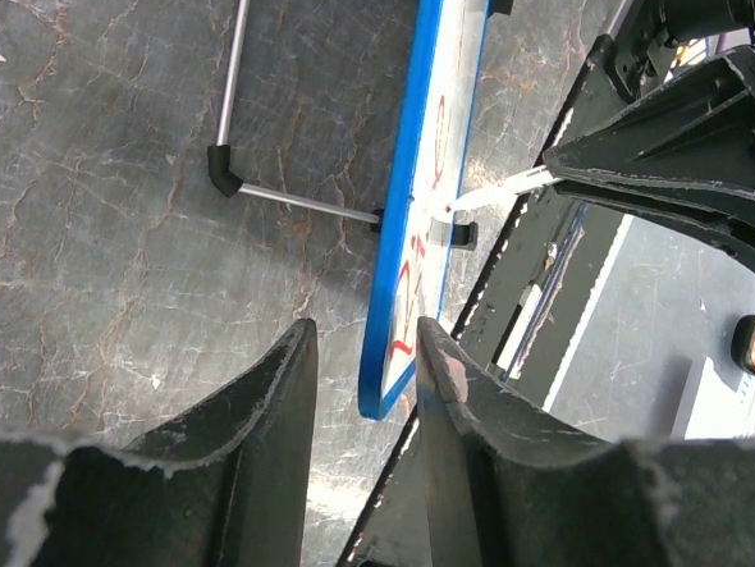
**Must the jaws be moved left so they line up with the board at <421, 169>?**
no

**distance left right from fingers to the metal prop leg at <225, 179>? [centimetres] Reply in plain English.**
The left/right gap between the gripper fingers and the metal prop leg at <225, 179> measures 6.9 centimeters to the left.

